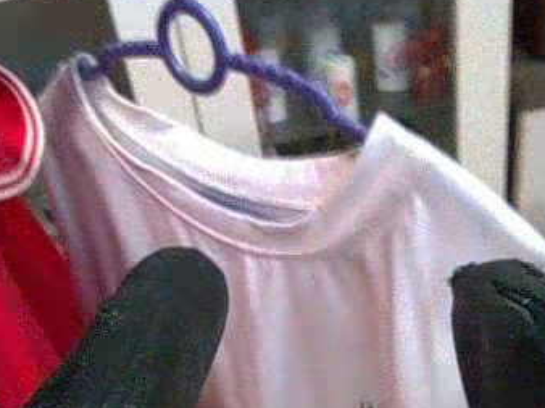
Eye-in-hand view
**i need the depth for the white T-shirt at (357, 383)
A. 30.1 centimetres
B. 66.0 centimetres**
A

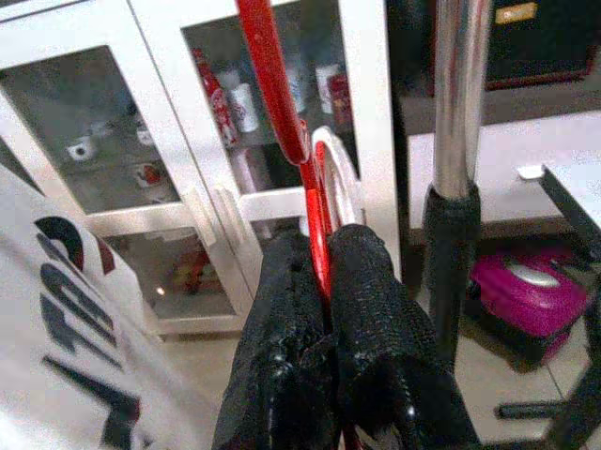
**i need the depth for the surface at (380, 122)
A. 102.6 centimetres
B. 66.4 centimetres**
B

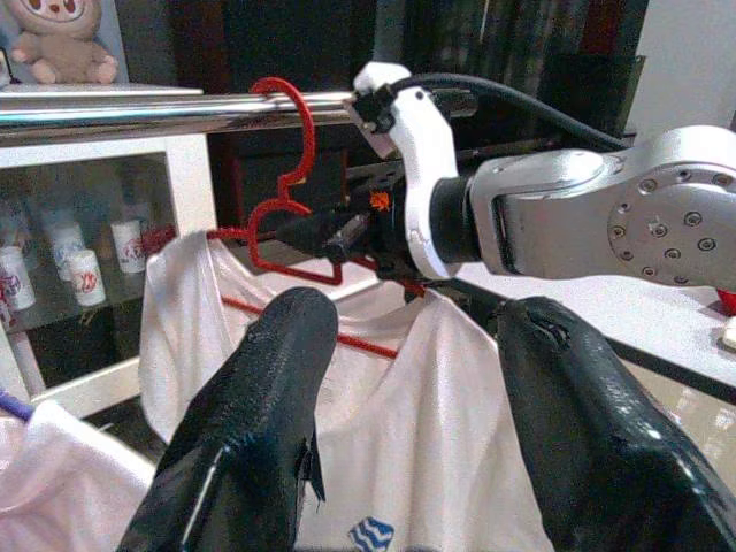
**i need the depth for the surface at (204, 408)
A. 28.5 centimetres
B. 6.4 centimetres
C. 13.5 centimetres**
B

